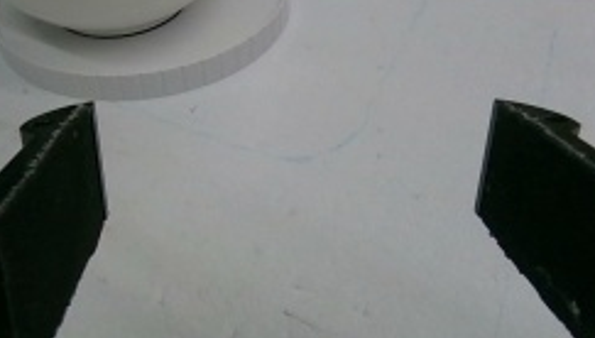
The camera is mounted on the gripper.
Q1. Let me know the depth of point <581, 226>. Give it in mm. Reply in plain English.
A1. 84 mm or so.

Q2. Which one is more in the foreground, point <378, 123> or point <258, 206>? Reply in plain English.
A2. Point <258, 206> is nearer.

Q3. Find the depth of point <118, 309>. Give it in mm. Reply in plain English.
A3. Around 176 mm.

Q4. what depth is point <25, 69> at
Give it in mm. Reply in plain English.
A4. Around 254 mm.

